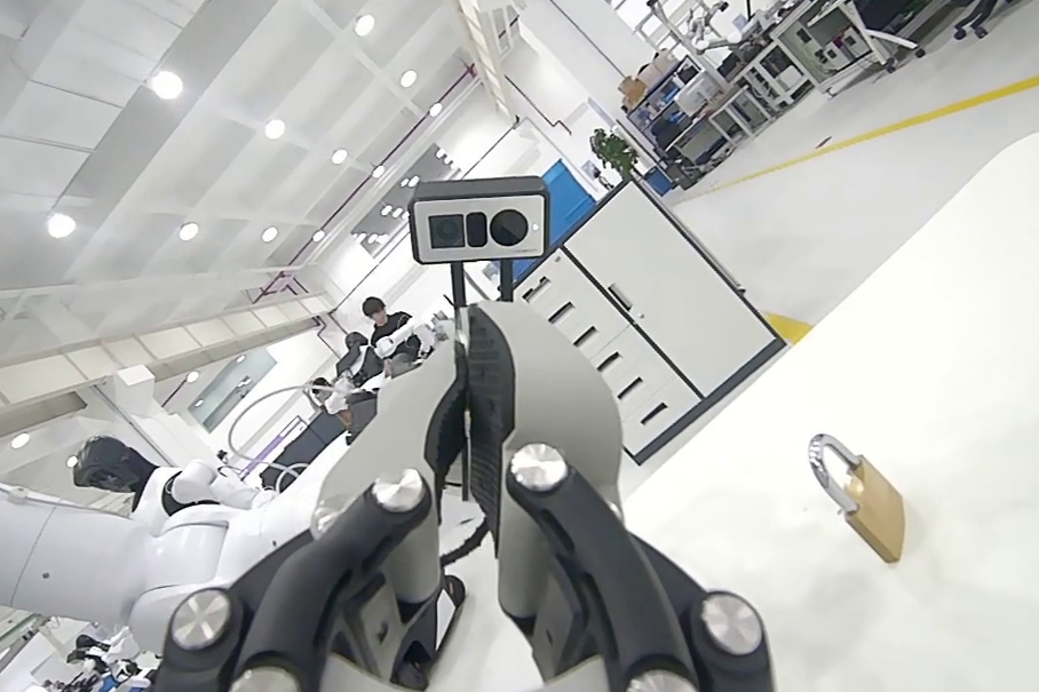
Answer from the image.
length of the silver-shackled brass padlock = 0.064 meters
